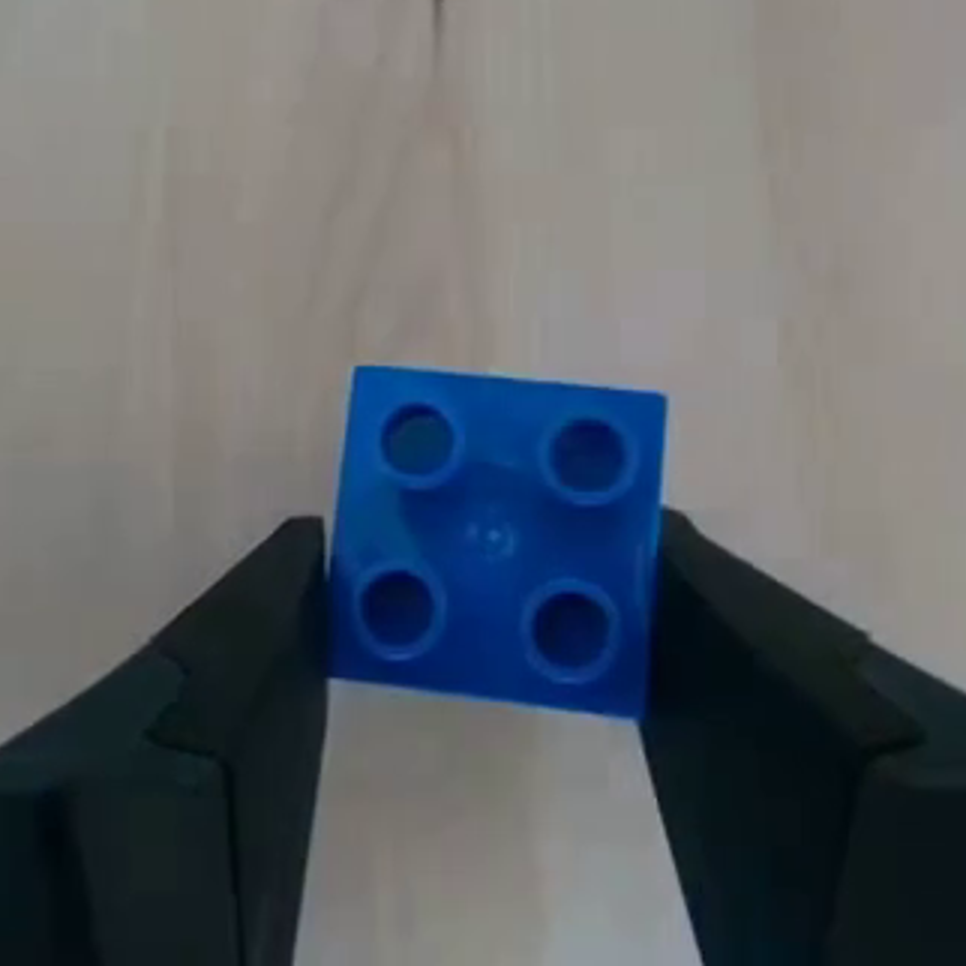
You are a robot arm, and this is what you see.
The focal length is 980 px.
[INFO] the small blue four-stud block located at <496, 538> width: 3.0 cm
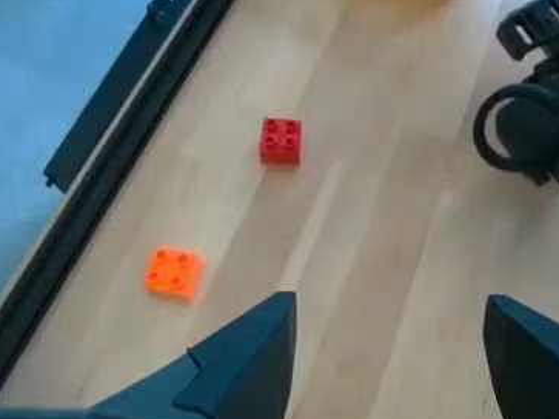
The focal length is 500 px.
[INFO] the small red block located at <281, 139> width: 3.2 cm
